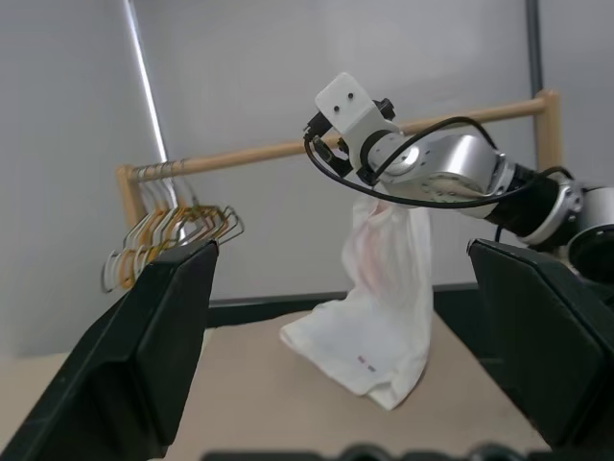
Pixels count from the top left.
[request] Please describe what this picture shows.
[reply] The picture shows a robotic arm with a black cable beside a rack holding several hangers, with a white cloth hanging down over a beige surface and dark gripper fingers in the foreground.
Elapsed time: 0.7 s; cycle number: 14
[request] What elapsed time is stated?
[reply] 0.7 s
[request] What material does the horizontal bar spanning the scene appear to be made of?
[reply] The horizontal bar appears to be made of wood.
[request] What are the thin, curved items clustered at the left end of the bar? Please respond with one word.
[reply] Hangers
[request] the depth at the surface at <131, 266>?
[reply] approximately 25.2 in
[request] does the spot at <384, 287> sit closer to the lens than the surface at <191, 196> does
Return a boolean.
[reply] true
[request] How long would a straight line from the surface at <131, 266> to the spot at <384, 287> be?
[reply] approximately 16.9 in
